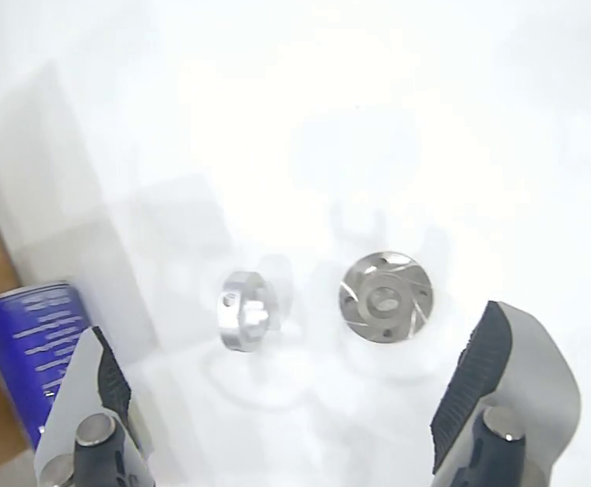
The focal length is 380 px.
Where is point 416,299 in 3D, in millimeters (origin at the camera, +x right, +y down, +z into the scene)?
(74, 35, 226)

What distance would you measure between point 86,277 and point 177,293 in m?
0.082

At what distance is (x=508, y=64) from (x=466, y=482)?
0.215 meters

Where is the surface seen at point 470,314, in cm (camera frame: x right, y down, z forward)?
(10.5, 4.3, 21.8)

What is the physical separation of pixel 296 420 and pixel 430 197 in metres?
0.175

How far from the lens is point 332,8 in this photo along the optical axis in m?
0.227

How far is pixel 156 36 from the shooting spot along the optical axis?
26.1 centimetres

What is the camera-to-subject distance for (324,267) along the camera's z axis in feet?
0.792

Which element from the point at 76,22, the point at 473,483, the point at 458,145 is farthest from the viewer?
the point at 76,22

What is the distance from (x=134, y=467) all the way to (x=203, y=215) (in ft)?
0.647

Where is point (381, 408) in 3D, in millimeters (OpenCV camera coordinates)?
(57, 110, 238)

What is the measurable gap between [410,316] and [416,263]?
0.033 meters

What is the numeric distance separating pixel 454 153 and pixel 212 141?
5.95 inches

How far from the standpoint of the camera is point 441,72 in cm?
21.3

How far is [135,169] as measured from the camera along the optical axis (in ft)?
0.901

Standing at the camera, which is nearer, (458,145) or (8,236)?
(458,145)

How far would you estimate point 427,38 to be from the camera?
21.4 cm

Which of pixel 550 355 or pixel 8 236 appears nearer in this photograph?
pixel 550 355

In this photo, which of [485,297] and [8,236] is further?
[8,236]

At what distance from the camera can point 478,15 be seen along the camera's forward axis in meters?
0.206

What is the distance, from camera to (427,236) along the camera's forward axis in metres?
0.222

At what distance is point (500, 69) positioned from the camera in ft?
0.672

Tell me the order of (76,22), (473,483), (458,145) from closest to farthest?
(473,483) < (458,145) < (76,22)
